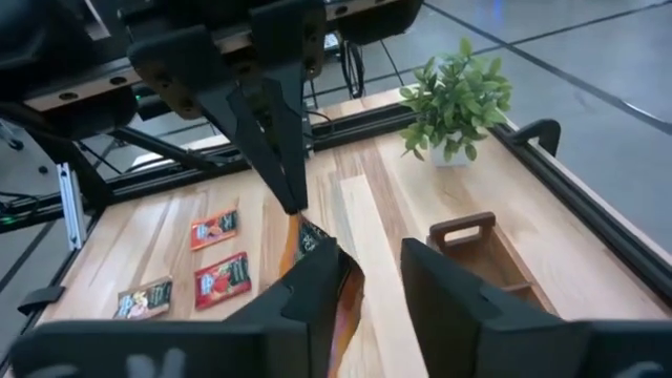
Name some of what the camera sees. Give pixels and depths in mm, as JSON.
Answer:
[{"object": "potted plant", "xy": [457, 100], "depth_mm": 441}]

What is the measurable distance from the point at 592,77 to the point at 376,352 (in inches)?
106.83

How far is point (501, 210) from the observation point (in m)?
0.445

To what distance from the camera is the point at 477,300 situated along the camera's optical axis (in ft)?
0.216

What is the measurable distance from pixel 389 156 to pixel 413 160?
0.142 feet

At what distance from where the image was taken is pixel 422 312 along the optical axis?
0.086 m

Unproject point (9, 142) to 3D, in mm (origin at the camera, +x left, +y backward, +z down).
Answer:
(3160, -3265, -475)

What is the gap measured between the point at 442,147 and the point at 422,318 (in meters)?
0.431

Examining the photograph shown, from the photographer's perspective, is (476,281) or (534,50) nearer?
(476,281)

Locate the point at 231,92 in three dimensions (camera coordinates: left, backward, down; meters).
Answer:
(0.041, -0.130, -0.038)

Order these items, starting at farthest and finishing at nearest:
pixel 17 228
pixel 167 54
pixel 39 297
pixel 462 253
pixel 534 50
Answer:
1. pixel 534 50
2. pixel 17 228
3. pixel 39 297
4. pixel 462 253
5. pixel 167 54

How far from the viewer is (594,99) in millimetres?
2061

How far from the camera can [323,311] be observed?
0.238 ft

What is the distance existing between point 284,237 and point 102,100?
1.141ft

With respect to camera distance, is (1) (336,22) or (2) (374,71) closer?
(1) (336,22)

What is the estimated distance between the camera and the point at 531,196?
0.451 meters

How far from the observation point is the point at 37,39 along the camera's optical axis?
113 millimetres

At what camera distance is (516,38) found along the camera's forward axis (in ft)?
9.799
